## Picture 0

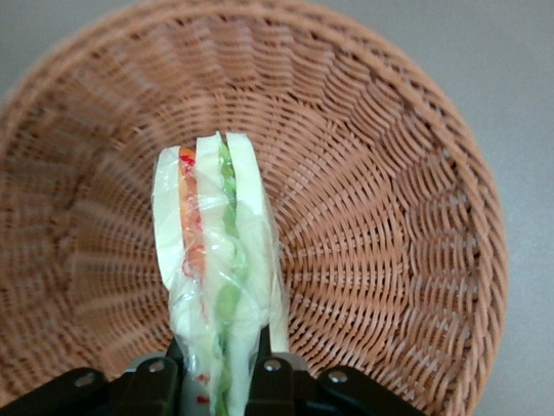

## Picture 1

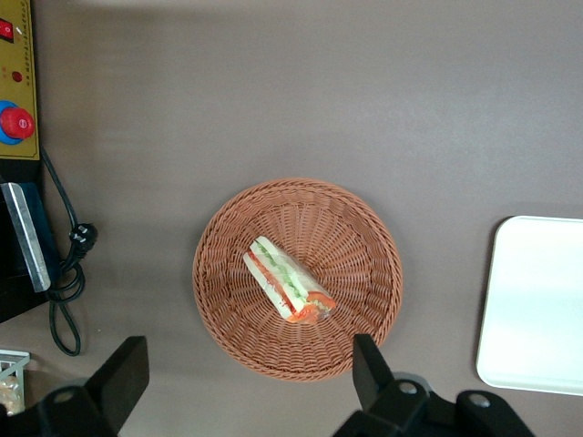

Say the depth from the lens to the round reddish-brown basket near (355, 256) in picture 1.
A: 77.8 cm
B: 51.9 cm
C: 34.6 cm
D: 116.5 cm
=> B
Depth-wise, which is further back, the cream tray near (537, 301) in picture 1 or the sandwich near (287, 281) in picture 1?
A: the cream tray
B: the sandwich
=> A
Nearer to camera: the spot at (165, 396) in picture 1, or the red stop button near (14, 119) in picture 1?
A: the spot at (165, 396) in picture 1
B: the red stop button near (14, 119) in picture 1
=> B
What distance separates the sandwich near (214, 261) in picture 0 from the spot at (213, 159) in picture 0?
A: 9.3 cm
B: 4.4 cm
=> B
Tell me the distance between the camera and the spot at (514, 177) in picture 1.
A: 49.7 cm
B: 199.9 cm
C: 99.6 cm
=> A
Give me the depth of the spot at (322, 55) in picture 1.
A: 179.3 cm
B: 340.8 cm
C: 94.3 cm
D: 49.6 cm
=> D
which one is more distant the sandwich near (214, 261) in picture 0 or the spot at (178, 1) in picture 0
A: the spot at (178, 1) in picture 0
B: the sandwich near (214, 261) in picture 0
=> A
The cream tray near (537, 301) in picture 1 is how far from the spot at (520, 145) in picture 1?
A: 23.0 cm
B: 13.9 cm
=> A
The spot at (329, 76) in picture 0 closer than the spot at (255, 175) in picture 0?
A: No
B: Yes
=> A
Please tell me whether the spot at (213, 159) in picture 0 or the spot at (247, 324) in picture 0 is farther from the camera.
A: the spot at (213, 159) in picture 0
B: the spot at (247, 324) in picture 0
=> A
